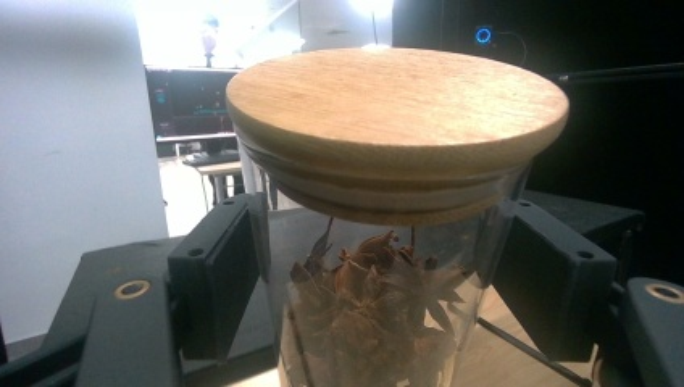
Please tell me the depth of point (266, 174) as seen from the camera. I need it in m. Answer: The depth is 0.06 m.
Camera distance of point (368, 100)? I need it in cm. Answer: Around 6 cm.
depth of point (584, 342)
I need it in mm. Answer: Around 74 mm.
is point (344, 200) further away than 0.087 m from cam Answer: No
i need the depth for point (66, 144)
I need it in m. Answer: 1.57 m.
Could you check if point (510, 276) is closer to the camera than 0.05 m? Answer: No
